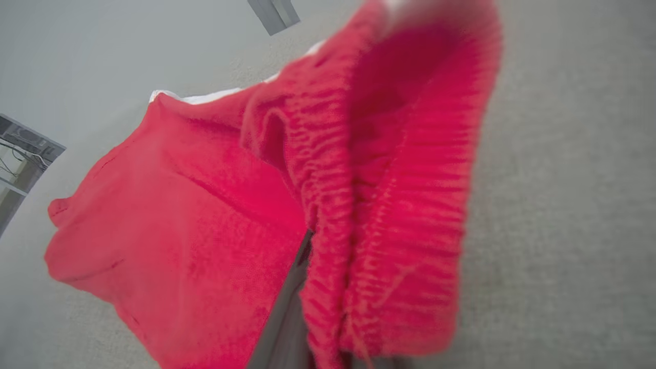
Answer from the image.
From where the camera is, is pixel (x=47, y=41) the more distant one compared to pixel (x=47, y=305)? True or false? Answer: True
Please tell me the depth of pixel (x=239, y=39) as seen from the camera. Answer: 546 millimetres
I'd like to know how much farther pixel (x=128, y=33) is than pixel (x=235, y=67) from where the camera is. Answer: 243 millimetres
Find the depth of pixel (x=86, y=312). Answer: 173 millimetres
Need depth of pixel (x=196, y=56) from the camera. Answer: 584 millimetres
I'm wondering how far pixel (x=239, y=39) is from pixel (x=47, y=41). Answer: 484 millimetres
